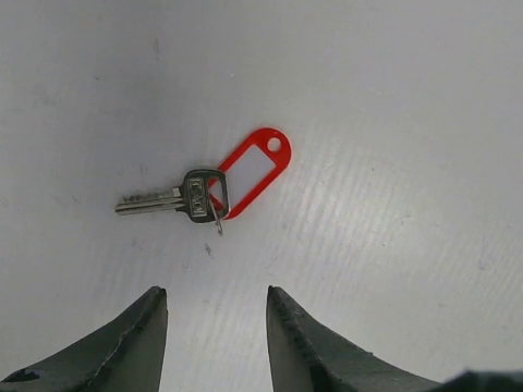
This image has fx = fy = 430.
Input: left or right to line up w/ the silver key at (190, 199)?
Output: Left
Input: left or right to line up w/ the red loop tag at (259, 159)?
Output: Right
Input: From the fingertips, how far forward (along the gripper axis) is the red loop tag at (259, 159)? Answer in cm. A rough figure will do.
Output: 7 cm
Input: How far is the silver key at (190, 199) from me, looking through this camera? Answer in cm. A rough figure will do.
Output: 20 cm
